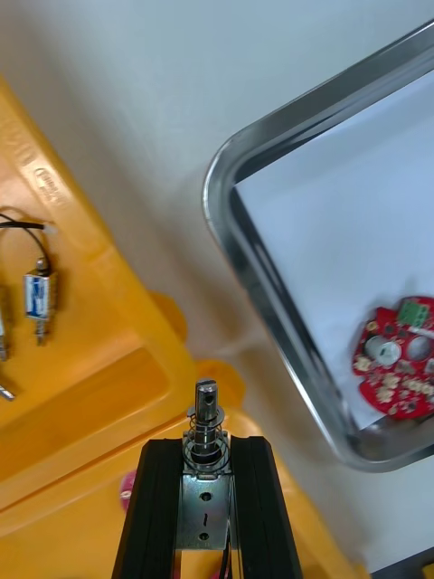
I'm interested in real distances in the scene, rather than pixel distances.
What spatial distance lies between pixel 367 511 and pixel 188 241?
28.4 centimetres

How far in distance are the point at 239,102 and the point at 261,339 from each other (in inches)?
6.05

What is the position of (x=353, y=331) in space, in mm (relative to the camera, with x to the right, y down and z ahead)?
(102, 36, 250)

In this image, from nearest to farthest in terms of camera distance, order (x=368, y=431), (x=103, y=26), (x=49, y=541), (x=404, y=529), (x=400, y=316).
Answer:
(x=103, y=26)
(x=400, y=316)
(x=368, y=431)
(x=49, y=541)
(x=404, y=529)

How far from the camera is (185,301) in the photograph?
0.241 m

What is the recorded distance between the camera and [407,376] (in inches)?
9.94

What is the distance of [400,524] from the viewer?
0.313 m

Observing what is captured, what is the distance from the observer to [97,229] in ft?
0.516

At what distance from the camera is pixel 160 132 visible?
209mm

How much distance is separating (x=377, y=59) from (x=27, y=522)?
12.48 inches

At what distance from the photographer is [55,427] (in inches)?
8.63

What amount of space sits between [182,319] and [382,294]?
0.138 metres

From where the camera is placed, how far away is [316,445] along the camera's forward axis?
28.2cm

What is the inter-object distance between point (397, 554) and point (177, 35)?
45.1cm

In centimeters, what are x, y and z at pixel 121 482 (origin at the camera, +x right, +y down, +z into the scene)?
(-6.6, 15.3, 26.7)

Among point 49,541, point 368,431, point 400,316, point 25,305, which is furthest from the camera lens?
point 49,541

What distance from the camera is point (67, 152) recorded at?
21.0 centimetres

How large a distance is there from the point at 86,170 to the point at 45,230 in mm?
45

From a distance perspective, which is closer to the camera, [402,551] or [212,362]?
[212,362]

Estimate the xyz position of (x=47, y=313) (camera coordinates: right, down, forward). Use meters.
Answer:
(-0.101, 0.021, 0.222)

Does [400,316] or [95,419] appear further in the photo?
[400,316]

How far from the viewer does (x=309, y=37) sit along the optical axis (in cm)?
19.7

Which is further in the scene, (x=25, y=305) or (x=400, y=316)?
(x=400, y=316)
